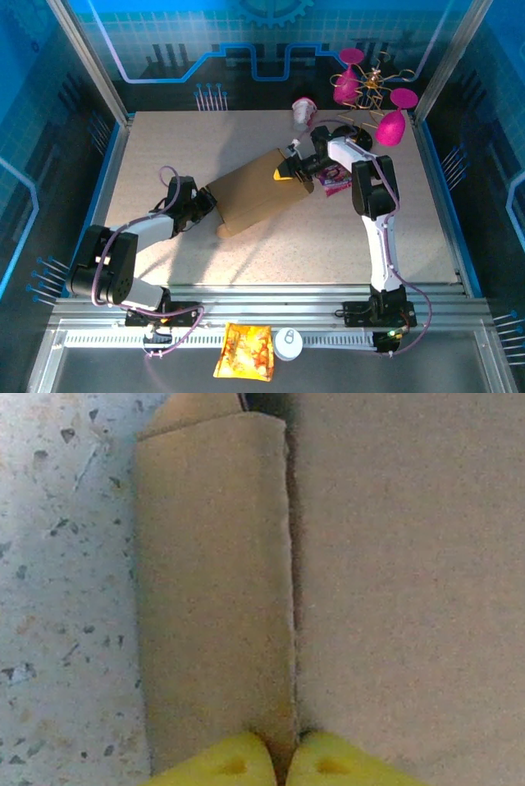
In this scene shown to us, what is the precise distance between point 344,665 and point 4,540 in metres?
0.07

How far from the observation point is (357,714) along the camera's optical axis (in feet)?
0.33

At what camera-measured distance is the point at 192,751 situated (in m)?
0.11

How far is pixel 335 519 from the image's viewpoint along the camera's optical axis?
0.09m

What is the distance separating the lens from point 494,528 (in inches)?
4.47

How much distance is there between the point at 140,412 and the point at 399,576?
6.4 centimetres

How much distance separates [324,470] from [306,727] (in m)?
0.04

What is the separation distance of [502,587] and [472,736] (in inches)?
1.17

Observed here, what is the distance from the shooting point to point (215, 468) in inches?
3.74

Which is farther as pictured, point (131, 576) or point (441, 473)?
point (131, 576)

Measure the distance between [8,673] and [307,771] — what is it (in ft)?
0.20

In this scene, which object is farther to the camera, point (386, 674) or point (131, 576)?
point (131, 576)

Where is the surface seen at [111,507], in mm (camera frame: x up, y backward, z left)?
(17, -122, 31)

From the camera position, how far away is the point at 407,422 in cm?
9.9

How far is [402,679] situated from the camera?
0.10 meters

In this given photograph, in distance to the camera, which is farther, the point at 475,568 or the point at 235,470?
the point at 475,568

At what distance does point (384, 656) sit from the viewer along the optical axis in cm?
10.2

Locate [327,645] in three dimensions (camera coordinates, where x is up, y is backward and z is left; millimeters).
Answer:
(-9, -95, -10)

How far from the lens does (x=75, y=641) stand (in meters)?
0.12

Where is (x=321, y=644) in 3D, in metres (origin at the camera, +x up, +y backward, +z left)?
(-0.008, -0.095, -0.009)

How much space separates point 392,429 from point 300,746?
5.3 centimetres
